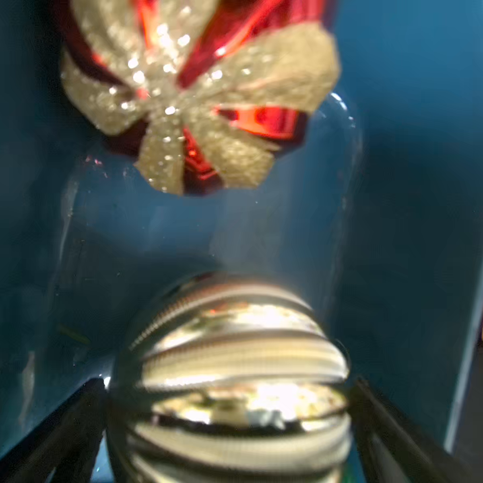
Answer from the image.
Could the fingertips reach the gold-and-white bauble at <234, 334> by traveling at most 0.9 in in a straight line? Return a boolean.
False

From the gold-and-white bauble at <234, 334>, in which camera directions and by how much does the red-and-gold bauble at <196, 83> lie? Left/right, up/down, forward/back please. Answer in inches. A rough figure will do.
0 left, 2 up and 1 back

